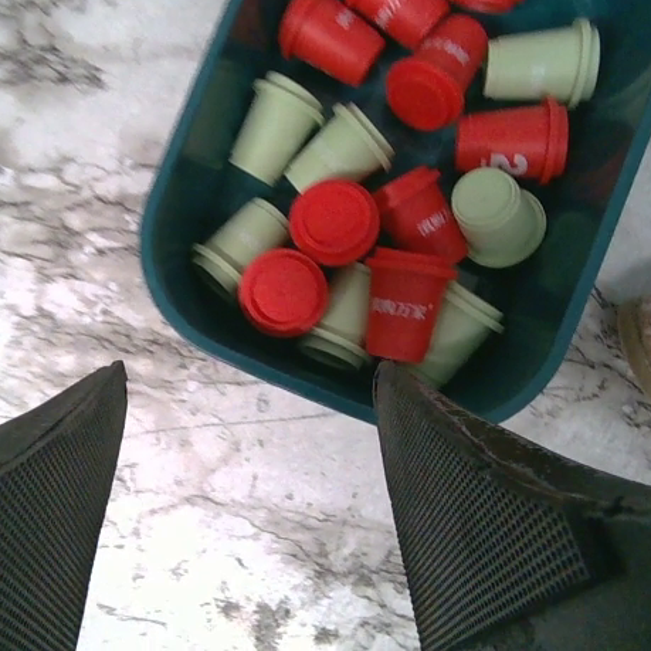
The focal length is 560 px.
Query: In which direction and by how much should the end effector translate sideways to align with the dark teal storage basket @ (x=641, y=9)? Report lengths in cm.
Result: The lateral offset of the dark teal storage basket @ (x=641, y=9) from the gripper fingertips is 16.2 cm to the right.
Query: The dark teal storage basket @ (x=641, y=9): how far in front of the fingers, along the direction the hand points? Report lengths in cm.
Result: Looking down the gripper's axis, the fingertips are behind the dark teal storage basket @ (x=641, y=9) by 15.9 cm.
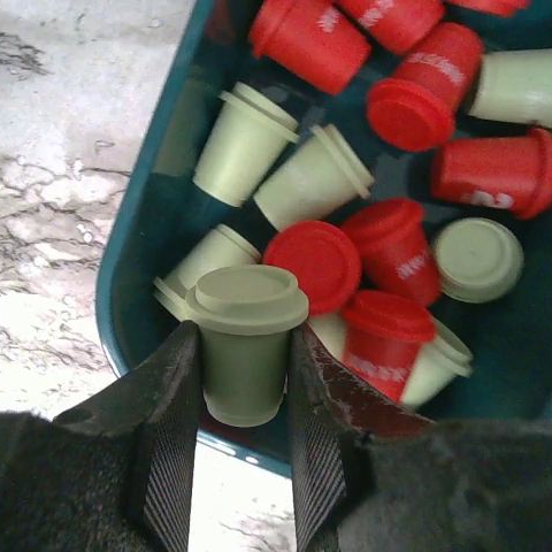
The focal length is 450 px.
Query: In which direction and by how much should the end effector translate sideways to align with the dark teal storage basket @ (x=531, y=339)? Report lengths in cm.
Result: The lateral offset of the dark teal storage basket @ (x=531, y=339) from the gripper fingertips is 11.3 cm to the right.
Query: The dark teal storage basket @ (x=531, y=339): how far in front of the fingers, along the direction the hand points? Report lengths in cm.
Result: Looking down the gripper's axis, the fingertips are behind the dark teal storage basket @ (x=531, y=339) by 1.0 cm.
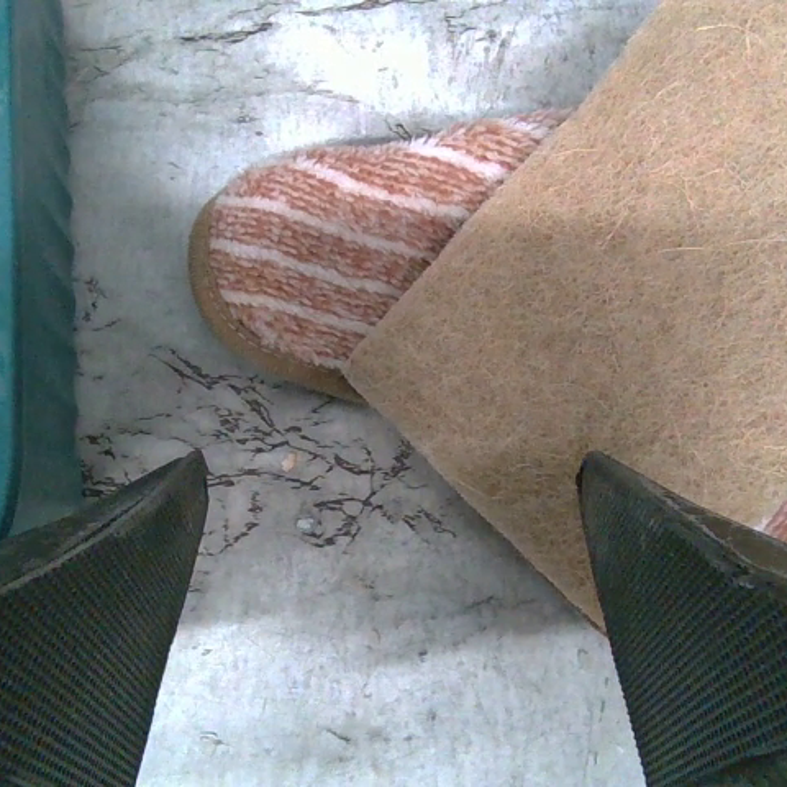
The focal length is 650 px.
Query: In which direction and by how much should the end effector translate sideways to align with the dark teal storage basket @ (x=28, y=487)? Report lengths in cm.
Result: The lateral offset of the dark teal storage basket @ (x=28, y=487) from the gripper fingertips is 6.5 cm to the left.
